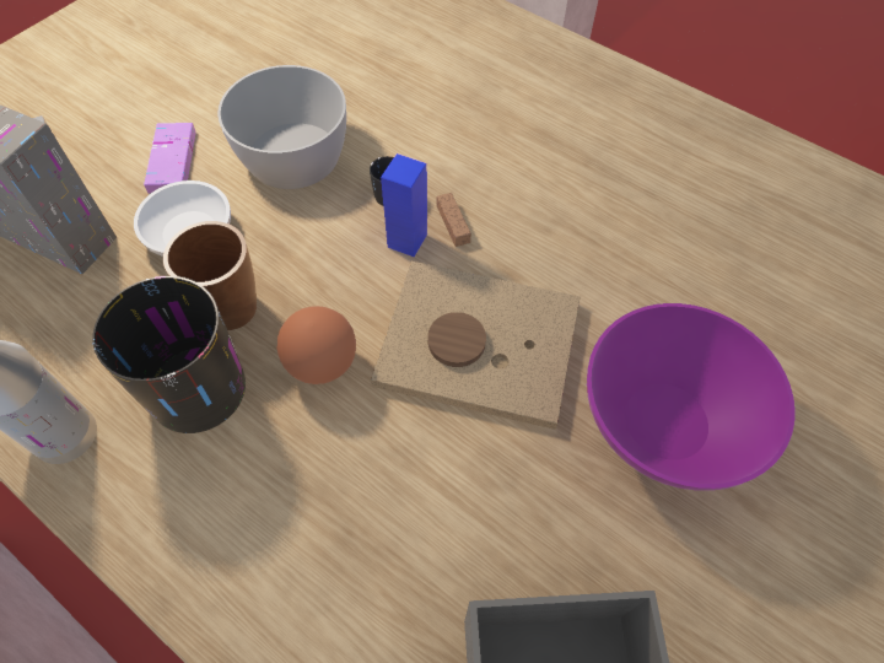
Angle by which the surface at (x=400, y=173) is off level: 0 degrees
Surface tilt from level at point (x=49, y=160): 90 degrees
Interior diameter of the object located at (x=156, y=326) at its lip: 9 cm
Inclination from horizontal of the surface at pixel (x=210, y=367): 89 degrees
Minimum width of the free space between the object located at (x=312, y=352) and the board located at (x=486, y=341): 2 cm
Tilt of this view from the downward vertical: 31 degrees
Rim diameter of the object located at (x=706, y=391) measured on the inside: 15 cm
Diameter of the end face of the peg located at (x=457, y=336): 5 cm
